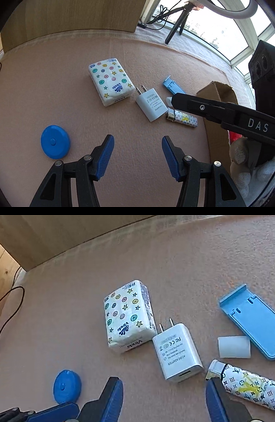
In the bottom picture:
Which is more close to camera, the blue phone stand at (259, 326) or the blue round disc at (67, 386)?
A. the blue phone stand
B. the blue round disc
A. the blue phone stand
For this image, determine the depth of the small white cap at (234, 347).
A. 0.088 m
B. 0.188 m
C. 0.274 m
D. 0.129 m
B. 0.188 m
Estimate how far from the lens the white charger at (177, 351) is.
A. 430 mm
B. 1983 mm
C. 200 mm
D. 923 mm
C. 200 mm
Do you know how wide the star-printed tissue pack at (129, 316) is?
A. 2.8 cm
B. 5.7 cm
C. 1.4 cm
B. 5.7 cm
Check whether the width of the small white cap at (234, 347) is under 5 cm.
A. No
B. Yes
B. Yes
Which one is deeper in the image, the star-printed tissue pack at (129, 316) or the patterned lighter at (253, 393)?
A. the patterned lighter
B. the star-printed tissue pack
B. the star-printed tissue pack
